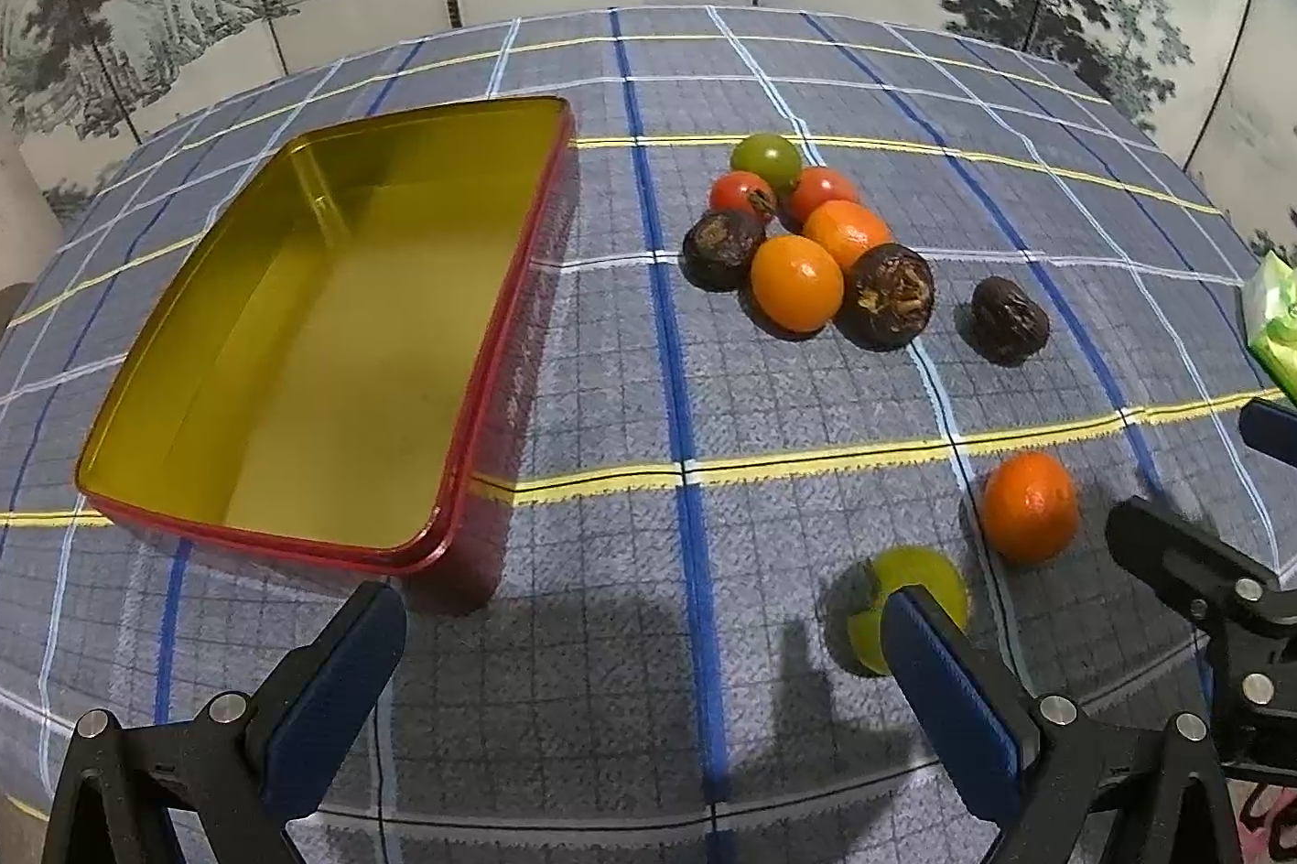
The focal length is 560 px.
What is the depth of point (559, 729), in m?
0.140
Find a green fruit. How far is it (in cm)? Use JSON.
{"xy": [768, 155], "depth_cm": 24.4}
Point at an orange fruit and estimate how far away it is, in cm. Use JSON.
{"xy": [794, 275], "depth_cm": 19.9}
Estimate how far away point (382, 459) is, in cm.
19.1
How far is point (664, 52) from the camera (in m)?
0.400
